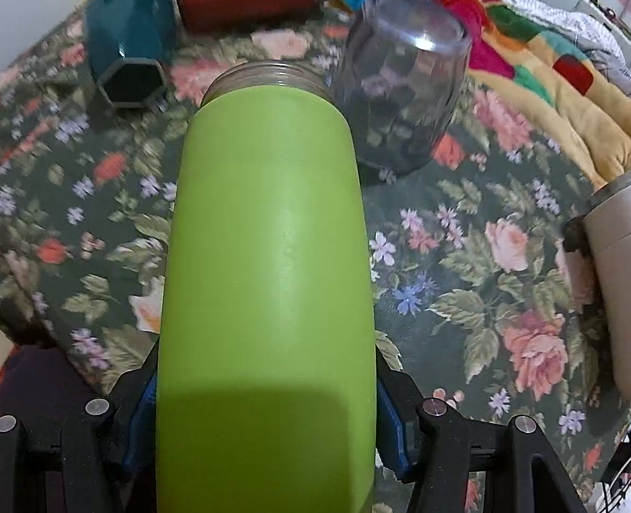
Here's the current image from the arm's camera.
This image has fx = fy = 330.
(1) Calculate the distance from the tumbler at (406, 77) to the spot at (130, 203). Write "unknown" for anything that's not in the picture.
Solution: 15.5 cm
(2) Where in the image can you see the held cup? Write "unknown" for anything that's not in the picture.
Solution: (266, 313)
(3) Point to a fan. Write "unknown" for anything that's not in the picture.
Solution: unknown
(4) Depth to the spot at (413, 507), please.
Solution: 5.0 cm
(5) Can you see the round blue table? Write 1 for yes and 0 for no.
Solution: 0
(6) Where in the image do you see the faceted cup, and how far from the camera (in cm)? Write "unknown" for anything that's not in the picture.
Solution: (130, 39), 14.1 cm
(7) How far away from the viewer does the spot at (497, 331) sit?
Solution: 15.9 cm
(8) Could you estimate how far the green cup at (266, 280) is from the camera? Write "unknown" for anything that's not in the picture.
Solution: 7.5 cm
